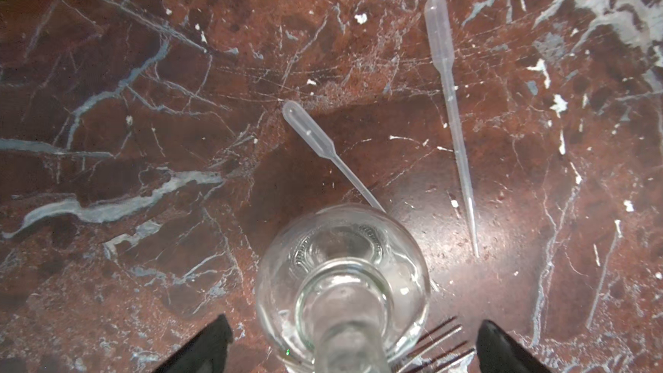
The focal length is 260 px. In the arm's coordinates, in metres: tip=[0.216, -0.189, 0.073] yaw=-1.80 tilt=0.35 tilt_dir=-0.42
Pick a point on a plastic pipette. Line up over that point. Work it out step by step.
Plastic pipette: at (437, 10)
Spot straight below the gripper: (349, 338)
Error right in the image ≈ 0.053 m
Error up in the image ≈ 0.138 m
Image right, in the arm's axes = (cos(yaw), sin(yaw)) = (cos(-1.80), sin(-1.80)) = (-0.227, -0.974)
Image up, in the arm's axes = (-sin(yaw), cos(yaw)) = (0.974, -0.227)
Move = error right * image right + error up * image up = 0.053 * (-0.227, -0.974) + 0.138 * (0.974, -0.227) = (0.122, -0.083) m
Target = tip + move = (0.216, -0.189) + (0.122, -0.083) = (0.338, -0.272) m
Distance to move = sqrt(0.122^2 + (-0.083)^2) = 0.148 m
Lined up before the move (within 0.02 m)? 0.148 >= 0.02, so no
